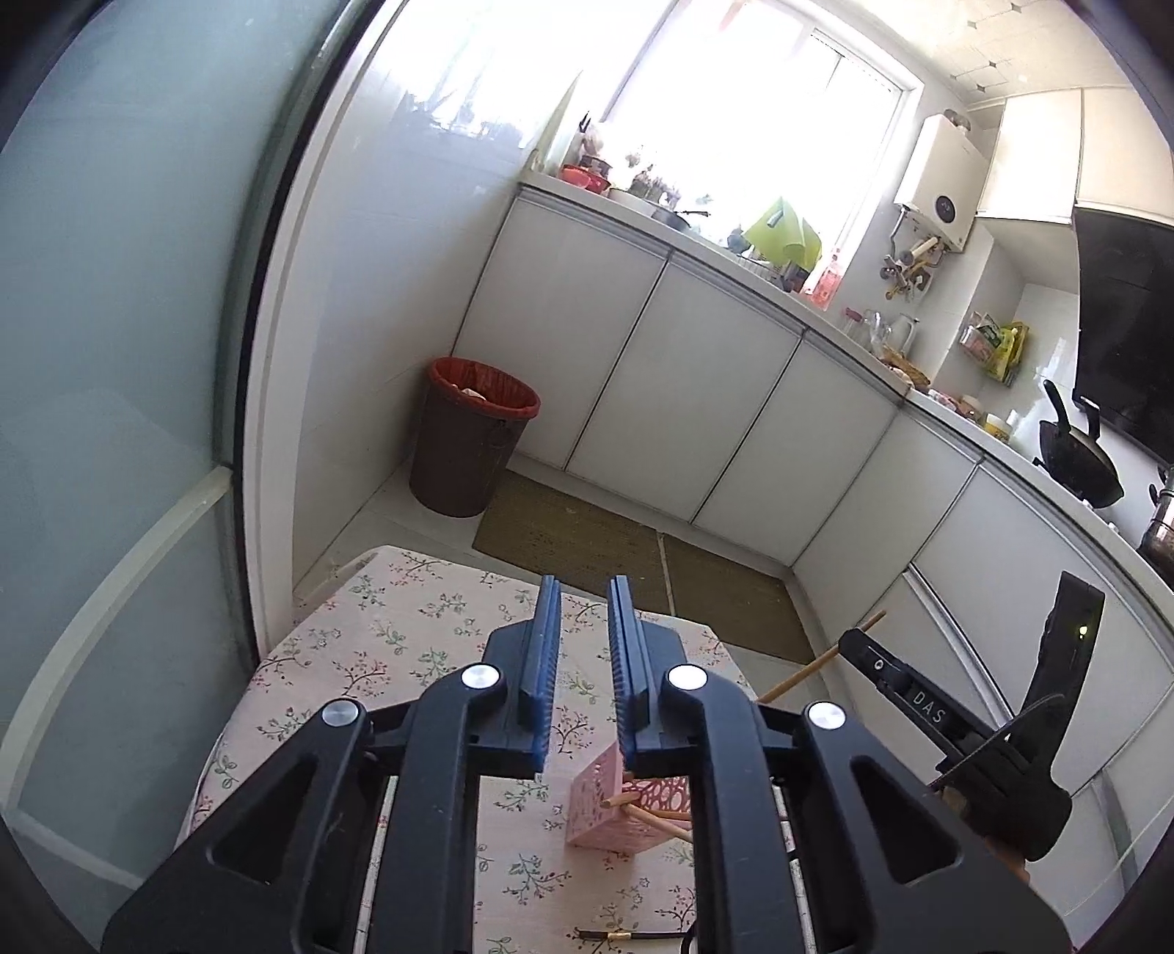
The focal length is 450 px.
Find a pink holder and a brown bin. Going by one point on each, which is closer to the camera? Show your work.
Pink holder: at (593, 826), depth ≈ 26.1 cm
Brown bin: at (467, 439), depth ≈ 90.7 cm
Compare the depths: 26.1 < 90.7
Closer: pink holder
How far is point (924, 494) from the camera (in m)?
0.913
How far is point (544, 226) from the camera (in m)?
0.951
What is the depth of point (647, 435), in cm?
118.7
